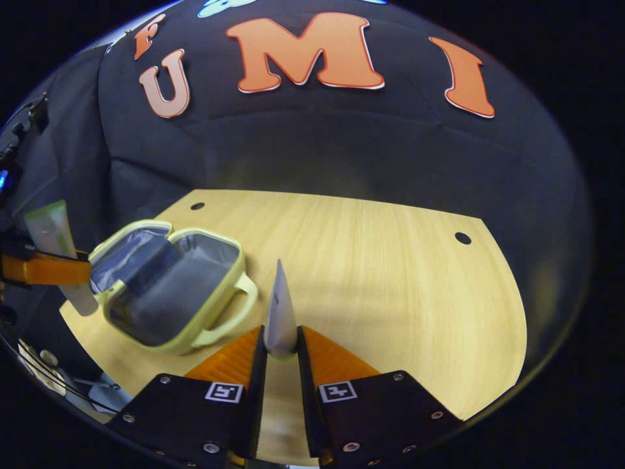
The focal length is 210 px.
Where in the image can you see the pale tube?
[280, 309]

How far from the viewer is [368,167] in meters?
0.56

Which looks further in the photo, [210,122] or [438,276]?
[210,122]

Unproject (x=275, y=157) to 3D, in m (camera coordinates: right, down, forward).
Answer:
(-0.105, -0.269, 0.598)

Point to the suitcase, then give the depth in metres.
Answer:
(185,290), 0.347 metres

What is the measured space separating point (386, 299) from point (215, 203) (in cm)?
63.9

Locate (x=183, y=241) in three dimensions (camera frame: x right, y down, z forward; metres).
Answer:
(-0.300, 0.017, 0.427)

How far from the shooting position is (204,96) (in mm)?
436

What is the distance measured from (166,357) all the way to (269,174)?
640 mm

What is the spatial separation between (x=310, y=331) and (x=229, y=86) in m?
0.65

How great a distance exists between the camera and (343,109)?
1.437 ft

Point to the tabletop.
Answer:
[393, 279]

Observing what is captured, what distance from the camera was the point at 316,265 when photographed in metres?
0.43

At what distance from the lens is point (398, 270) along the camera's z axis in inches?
16.31

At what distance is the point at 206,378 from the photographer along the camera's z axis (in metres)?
0.07

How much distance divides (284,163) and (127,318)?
62.5cm

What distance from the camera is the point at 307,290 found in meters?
0.38

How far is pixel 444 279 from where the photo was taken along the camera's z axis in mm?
384

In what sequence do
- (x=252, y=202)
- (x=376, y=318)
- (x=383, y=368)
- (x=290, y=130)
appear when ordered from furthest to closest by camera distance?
(x=252, y=202) → (x=290, y=130) → (x=376, y=318) → (x=383, y=368)

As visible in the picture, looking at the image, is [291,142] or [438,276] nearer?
[438,276]
